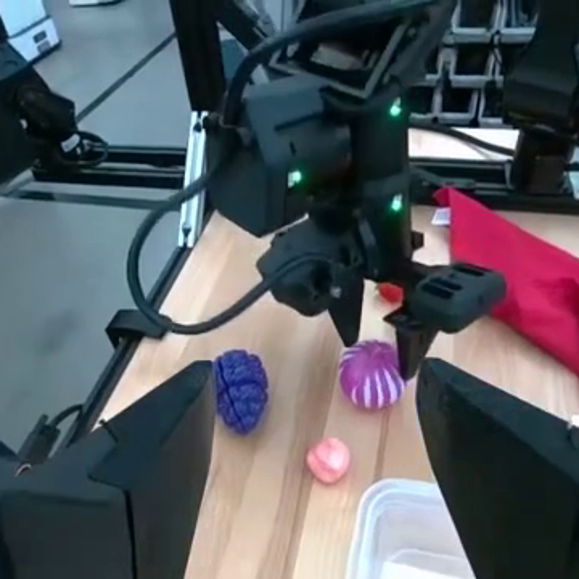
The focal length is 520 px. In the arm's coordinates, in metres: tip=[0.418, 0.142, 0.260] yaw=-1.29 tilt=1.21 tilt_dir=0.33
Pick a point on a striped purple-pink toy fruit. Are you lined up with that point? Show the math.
Striped purple-pink toy fruit: at (367, 372)
Spot straight below the gripper: below the image
Gap right in the image ≈ 0.037 m
Gap up in the image ≈ 0.181 m
Image right, in the arm's axes = (cos(yaw), sin(yaw)) = (cos(-1.29), sin(-1.29)) = (0.277, -0.961)
Image up, in the arm's axes = (-sin(yaw), cos(yaw)) = (0.961, 0.277)
Move = gap right * image right + gap up * image up = 0.037 * (0.277, -0.961) + 0.181 * (0.961, 0.277) = (0.184, 0.015) m
Target = tip + move = (0.418, 0.142) + (0.184, 0.015) = (0.602, 0.157) m
Length of the move = sqrt(0.184^2 + 0.015^2) = 0.185 m
Lined up (within 0.02 m)? 0.185 >= 0.02, so no
